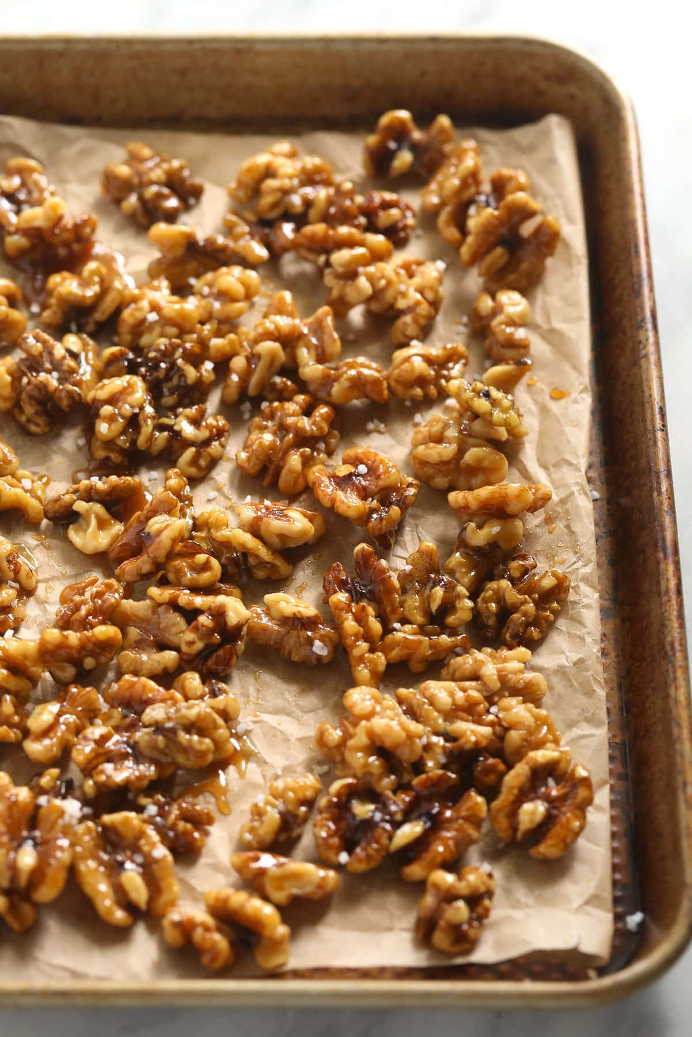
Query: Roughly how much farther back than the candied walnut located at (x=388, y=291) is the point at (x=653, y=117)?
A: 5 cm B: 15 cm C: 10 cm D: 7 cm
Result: D
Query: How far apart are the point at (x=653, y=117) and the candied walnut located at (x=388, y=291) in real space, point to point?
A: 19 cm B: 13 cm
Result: B
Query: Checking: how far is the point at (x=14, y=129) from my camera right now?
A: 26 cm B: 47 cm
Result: B
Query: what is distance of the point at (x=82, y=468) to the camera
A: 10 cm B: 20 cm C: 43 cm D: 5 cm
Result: C
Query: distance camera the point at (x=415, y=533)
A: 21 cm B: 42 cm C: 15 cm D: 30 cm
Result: B
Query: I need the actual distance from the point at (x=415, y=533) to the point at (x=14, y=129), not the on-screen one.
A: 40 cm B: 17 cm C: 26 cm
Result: B
